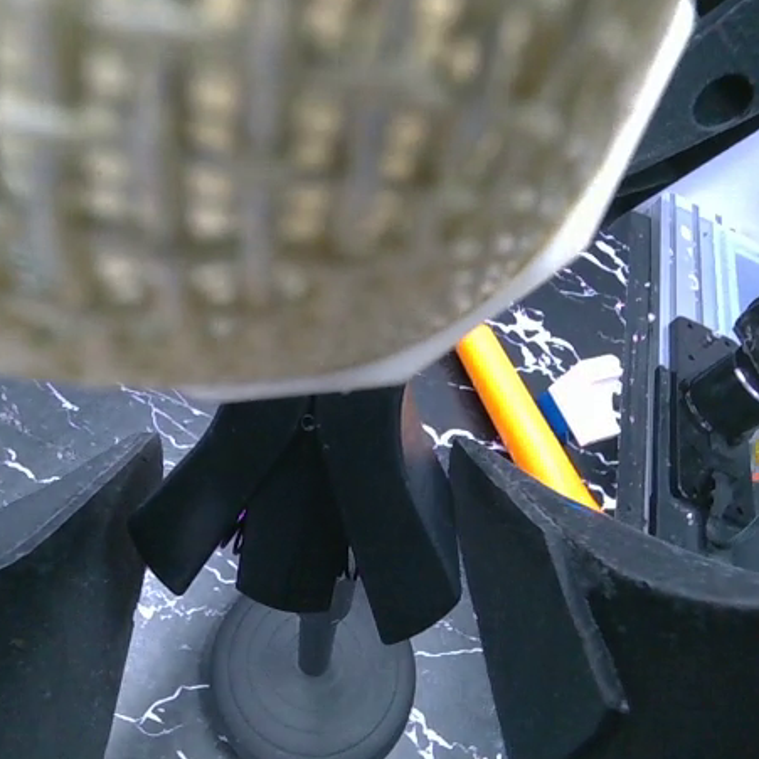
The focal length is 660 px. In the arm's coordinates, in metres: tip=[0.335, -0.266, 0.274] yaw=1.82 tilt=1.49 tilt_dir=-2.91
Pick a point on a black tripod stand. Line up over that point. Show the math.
Black tripod stand: pixel (308, 482)
Going straight down, the gripper lands at: (182, 668)
Offset right in the picture ≈ -0.009 m (measured in the arm's xy plane; from this camera angle, the point appears right of the landing spot)
Offset up in the picture ≈ -0.027 m (measured in the arm's xy plane; from this camera angle, the point appears above the landing spot)
Picture right, in the arm's axes = (cos(yaw), sin(yaw)) = (cos(1.82), sin(1.82)) = (-0.247, 0.969)
Picture up, in the arm's axes = (-sin(yaw), cos(yaw)) = (-0.969, -0.247)
Move = offset right * picture right + offset up * picture up = -0.009 * (-0.247, 0.969) + (-0.027) * (-0.969, -0.247) = (0.028, -0.002) m
Goal = tip + move = (0.335, -0.266) + (0.028, -0.002) = (0.363, -0.268) m
Distance to move = sqrt(0.028^2 + (-0.002)^2) = 0.028 m
Lined up to begin with (within 0.02 m)? 0.028 >= 0.02, so no
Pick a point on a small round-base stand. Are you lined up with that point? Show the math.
Small round-base stand: pixel (312, 694)
Going straight down, the gripper lands at: (182, 668)
Offset right in the picture ≈ 0.072 m
Offset up in the picture ≈ -0.010 m
Picture right, in the arm's axes = (cos(yaw), sin(yaw)) = (cos(1.82), sin(1.82)) = (-0.247, 0.969)
Picture up, in the arm's axes = (-sin(yaw), cos(yaw)) = (-0.969, -0.247)
Move = offset right * picture right + offset up * picture up = 0.072 * (-0.247, 0.969) + (-0.010) * (-0.969, -0.247) = (-0.008, 0.072) m
Goal = tip + move = (0.335, -0.266) + (-0.008, 0.072) = (0.327, -0.194) m
Distance to move = sqrt((-0.008)^2 + 0.072^2) = 0.072 m
Lined up (within 0.02 m)? 0.072 >= 0.02, so no
